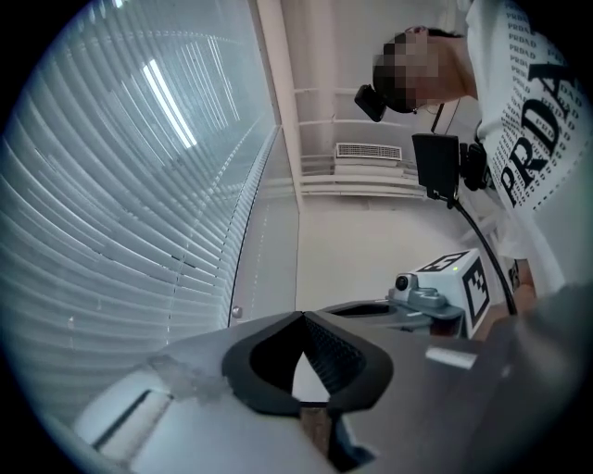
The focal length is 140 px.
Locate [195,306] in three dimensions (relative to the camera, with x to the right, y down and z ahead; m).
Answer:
(-0.212, 0.142, 0.235)

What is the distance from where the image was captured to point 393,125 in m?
1.290

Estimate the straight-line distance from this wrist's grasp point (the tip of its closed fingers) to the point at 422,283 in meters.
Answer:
0.129

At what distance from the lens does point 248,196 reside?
484 millimetres

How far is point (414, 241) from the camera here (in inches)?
70.89

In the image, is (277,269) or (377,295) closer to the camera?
(277,269)

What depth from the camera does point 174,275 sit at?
19.6 centimetres

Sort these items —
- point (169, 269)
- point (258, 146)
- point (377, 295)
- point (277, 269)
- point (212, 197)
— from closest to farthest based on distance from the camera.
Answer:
point (169, 269)
point (212, 197)
point (258, 146)
point (277, 269)
point (377, 295)

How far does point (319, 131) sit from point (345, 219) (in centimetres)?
127.1

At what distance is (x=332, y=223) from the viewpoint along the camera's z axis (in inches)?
79.20

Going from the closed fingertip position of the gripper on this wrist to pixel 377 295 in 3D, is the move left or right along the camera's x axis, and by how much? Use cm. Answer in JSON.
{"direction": "right", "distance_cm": 97.8}

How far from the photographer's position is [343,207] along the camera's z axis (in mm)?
2122

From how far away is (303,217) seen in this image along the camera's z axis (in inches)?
82.42

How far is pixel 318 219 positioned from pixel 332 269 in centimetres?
76.5

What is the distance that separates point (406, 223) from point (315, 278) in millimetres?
1730

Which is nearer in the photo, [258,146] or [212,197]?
[212,197]

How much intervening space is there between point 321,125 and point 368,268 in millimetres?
1921

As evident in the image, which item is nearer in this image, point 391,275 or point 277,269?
point 277,269

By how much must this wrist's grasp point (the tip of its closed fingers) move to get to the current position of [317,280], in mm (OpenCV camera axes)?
(229, 466, 1572)

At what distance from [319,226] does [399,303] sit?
190.2 cm

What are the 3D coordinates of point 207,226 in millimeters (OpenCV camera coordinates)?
(-211, -28, 291)

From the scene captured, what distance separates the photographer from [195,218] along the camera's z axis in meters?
0.255

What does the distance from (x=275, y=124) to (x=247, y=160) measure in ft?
1.826

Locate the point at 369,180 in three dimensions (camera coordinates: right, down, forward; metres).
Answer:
(0.938, -0.760, 1.656)

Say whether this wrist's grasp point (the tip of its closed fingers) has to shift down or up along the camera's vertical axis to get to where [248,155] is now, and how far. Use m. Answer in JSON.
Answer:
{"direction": "up", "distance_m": 0.377}

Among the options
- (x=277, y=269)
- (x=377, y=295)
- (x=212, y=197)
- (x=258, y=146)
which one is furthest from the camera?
(x=377, y=295)

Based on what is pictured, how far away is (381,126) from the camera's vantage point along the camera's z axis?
1355 millimetres
